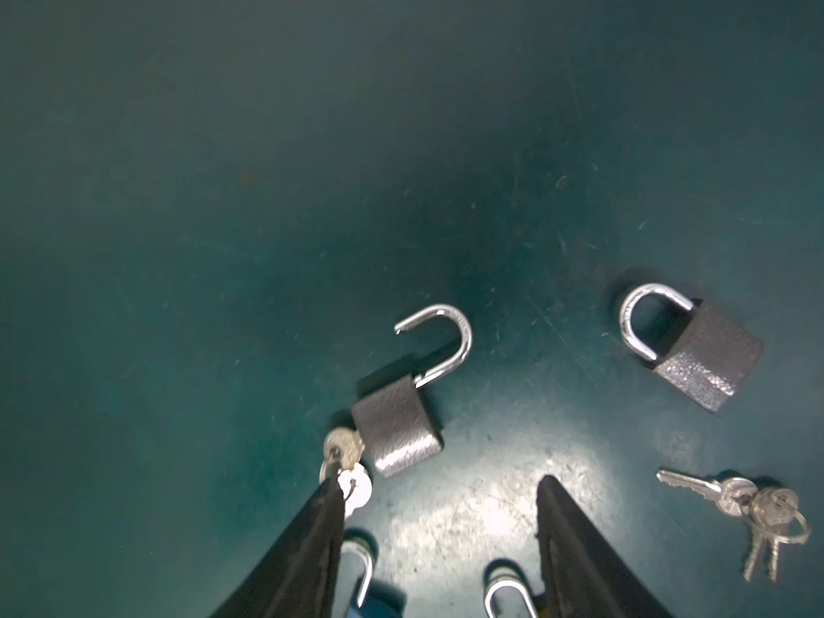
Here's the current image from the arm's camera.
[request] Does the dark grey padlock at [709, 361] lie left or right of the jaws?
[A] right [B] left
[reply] [A] right
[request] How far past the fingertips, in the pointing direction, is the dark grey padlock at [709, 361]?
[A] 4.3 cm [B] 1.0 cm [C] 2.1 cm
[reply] [A] 4.3 cm
